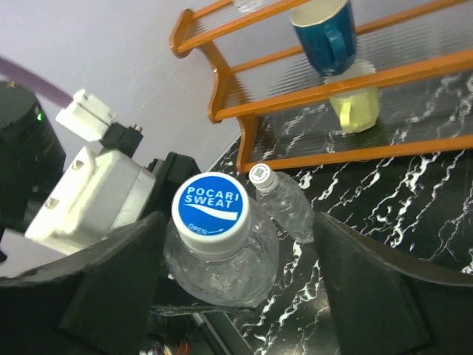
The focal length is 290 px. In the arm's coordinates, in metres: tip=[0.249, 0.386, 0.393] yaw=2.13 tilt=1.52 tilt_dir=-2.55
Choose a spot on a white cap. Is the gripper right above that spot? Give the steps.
White cap: at (211, 203)
Spot straight below the gripper: (373, 330)
Offset right in the image ≈ 0.014 m, after correcting for the viewing angle (in raw pixels, the point is left of the landing spot)
Offset up in the image ≈ -0.018 m, after correcting for the viewing angle (in raw pixels, the point is above the landing spot)
Image right, in the arm's axes = (cos(yaw), sin(yaw)) = (cos(2.13), sin(2.13)) = (-0.531, 0.848)
Image up, in the arm's axes = (-sin(yaw), cos(yaw)) = (-0.848, -0.531)
Move = offset right × image right + offset up × image up = 0.014 × (-0.531, 0.848) + (-0.018) × (-0.848, -0.531) = (0.008, 0.021) m
Goal = tip + move = (0.249, 0.386) + (0.008, 0.021) = (0.257, 0.407) m
Length of the move = √(0.008² + 0.021²) = 0.022 m
Lined up (within 0.02 m)? 0.022 ≥ 0.02, so no
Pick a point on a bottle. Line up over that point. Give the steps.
Bottle: at (222, 242)
Spot straight below the gripper: (373, 330)
Offset right in the image ≈ 0.017 m, after correcting for the viewing angle (in raw pixels, the point is left of the landing spot)
Offset up in the image ≈ -0.032 m, after correcting for the viewing angle (in raw pixels, the point is above the landing spot)
Image right, in the arm's axes = (cos(yaw), sin(yaw)) = (cos(2.13), sin(2.13)) = (-0.531, 0.848)
Image up, in the arm's axes = (-sin(yaw), cos(yaw)) = (-0.848, -0.531)
Move = offset right × image right + offset up × image up = 0.017 × (-0.531, 0.848) + (-0.032) × (-0.848, -0.531) = (0.018, 0.031) m
Goal = tip + move = (0.249, 0.386) + (0.018, 0.031) = (0.267, 0.417) m
Length of the move = √(0.018² + 0.031²) = 0.036 m
Already lined up (within 0.02 m)? 0.036 ≥ 0.02, so no
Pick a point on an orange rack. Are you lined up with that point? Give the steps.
Orange rack: at (429, 52)
Spot straight below the gripper: (373, 330)
Offset right in the image ≈ 0.194 m
Offset up in the image ≈ 0.322 m
Image right, in the arm's axes = (cos(yaw), sin(yaw)) = (cos(2.13), sin(2.13)) = (-0.531, 0.848)
Image up, in the arm's axes = (-sin(yaw), cos(yaw)) = (-0.848, -0.531)
Move = offset right × image right + offset up × image up = 0.194 × (-0.531, 0.848) + 0.322 × (-0.848, -0.531) = (-0.376, -0.006) m
Goal = tip + move = (0.249, 0.386) + (-0.376, -0.006) = (-0.127, 0.380) m
Length of the move = √((-0.376)² + (-0.006)²) = 0.376 m
Lined up (within 0.02 m)? 0.376 ≥ 0.02, so no
